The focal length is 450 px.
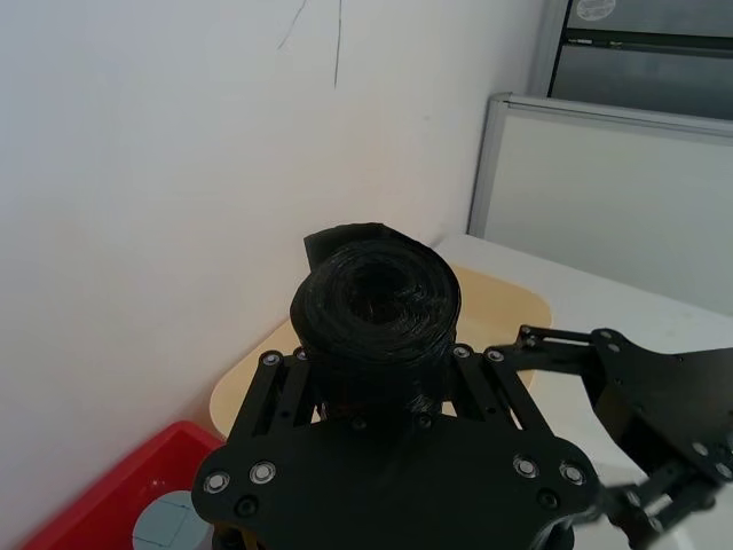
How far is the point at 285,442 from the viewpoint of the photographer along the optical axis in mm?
115

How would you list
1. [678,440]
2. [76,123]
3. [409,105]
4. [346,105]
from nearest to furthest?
[678,440]
[76,123]
[346,105]
[409,105]

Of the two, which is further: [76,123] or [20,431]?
[20,431]

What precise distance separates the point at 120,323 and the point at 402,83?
17.01 inches

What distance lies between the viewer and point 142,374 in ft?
1.18

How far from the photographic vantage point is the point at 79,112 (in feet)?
0.83

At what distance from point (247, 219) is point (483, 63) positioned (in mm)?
606

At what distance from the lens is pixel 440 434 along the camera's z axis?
4.56 inches

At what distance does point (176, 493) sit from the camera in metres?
0.32

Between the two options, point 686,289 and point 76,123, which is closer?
point 76,123

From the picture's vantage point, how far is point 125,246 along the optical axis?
308 millimetres

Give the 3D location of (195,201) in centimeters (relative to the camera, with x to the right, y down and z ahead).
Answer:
(-13.2, -5.9, 34.8)

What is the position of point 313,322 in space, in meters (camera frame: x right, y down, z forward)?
(-0.014, 0.012, 0.118)

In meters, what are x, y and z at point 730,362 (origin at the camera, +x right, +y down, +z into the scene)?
(0.185, 0.044, 0.227)

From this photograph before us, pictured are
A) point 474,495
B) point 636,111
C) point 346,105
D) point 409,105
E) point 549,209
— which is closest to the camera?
point 474,495

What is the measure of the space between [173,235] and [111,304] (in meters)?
0.07

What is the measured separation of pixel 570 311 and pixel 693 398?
0.56 meters

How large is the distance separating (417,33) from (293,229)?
0.30 metres

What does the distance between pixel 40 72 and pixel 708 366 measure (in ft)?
1.23

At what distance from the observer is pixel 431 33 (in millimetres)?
590

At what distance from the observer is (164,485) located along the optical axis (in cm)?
37.4

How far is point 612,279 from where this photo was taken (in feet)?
3.06

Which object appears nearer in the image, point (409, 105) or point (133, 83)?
point (133, 83)
